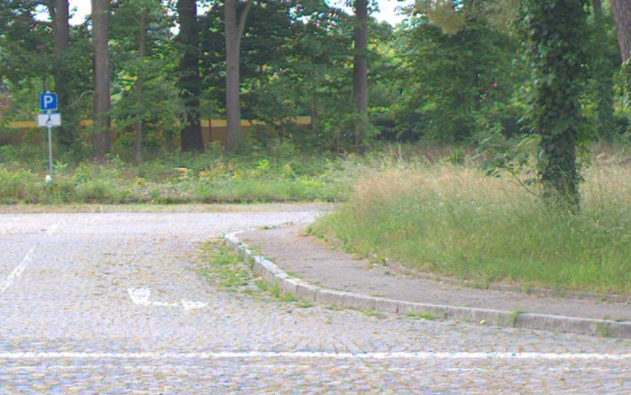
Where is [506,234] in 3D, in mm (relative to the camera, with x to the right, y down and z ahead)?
(1997, 388, 29311)

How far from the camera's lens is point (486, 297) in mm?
26029

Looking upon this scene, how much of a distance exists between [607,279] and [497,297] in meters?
1.03

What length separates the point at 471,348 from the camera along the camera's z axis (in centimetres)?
2048

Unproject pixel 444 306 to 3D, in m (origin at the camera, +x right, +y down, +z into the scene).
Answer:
(1.18, 0.98, 25.51)

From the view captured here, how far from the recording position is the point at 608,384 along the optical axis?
1760 centimetres

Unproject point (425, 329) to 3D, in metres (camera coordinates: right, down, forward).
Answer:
(0.90, 1.07, 22.77)

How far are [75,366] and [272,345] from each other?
2.63 metres

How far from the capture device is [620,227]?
91.5 feet

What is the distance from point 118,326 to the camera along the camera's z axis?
22692 millimetres

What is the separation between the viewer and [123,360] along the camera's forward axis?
19.0m

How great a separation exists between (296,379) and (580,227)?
10.8 metres

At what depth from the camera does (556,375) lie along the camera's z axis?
18233mm

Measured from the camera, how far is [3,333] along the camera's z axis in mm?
21751

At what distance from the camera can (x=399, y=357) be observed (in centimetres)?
1963
